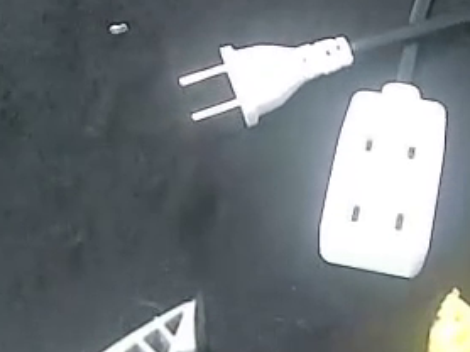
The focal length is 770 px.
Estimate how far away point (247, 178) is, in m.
0.23
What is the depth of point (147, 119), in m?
0.24
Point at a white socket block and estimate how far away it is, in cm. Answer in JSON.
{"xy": [377, 219], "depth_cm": 20.5}
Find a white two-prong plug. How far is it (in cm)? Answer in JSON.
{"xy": [264, 73], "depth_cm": 23.0}
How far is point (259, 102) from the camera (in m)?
0.23
